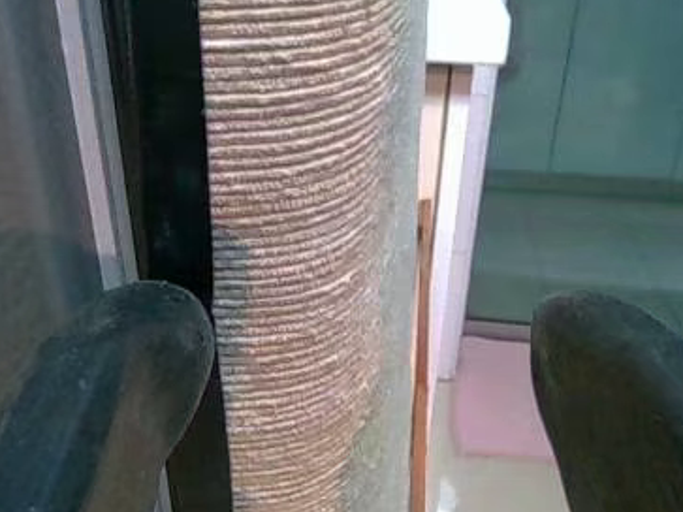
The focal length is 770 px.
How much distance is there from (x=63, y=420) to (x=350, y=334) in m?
0.060

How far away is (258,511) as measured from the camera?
12.7 centimetres

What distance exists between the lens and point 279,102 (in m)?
0.093

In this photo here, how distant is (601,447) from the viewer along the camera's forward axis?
0.084 meters

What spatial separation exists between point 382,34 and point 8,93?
0.157ft

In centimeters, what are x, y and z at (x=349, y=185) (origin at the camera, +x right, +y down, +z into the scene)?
(0.1, -1.0, 10.5)

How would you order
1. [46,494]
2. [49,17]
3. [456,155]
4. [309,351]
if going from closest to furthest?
[46,494]
[49,17]
[309,351]
[456,155]

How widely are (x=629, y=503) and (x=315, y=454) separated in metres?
0.058

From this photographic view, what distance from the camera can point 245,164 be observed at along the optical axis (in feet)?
0.314

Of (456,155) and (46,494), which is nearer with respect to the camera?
(46,494)

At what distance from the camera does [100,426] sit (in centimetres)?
6.5

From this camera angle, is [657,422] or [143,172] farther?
[143,172]

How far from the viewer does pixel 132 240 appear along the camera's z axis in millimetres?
105

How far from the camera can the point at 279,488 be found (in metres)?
0.125

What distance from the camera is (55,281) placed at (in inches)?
4.23

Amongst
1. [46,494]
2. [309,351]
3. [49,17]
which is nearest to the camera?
[46,494]

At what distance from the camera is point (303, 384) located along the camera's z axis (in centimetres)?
11.7

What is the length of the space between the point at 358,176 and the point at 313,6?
2.6 centimetres

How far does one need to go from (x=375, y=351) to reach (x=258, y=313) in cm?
2.6

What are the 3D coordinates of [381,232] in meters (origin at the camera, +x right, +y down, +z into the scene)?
(0.006, -0.004, 0.117)

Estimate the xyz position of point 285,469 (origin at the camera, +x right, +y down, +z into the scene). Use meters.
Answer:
(-0.009, 0.034, 0.123)

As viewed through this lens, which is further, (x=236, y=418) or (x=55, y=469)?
(x=236, y=418)
